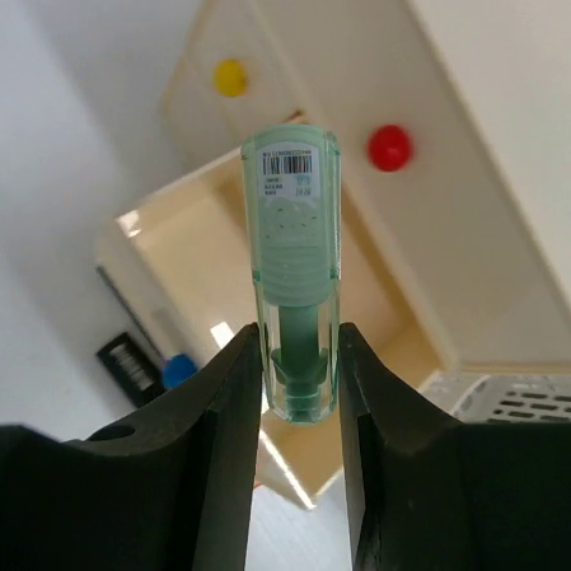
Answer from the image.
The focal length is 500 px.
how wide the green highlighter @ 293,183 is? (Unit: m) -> roughly 0.024 meters
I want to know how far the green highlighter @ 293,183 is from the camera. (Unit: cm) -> The green highlighter @ 293,183 sits about 12.9 centimeters away.
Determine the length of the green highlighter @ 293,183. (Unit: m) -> 0.084 meters or so.
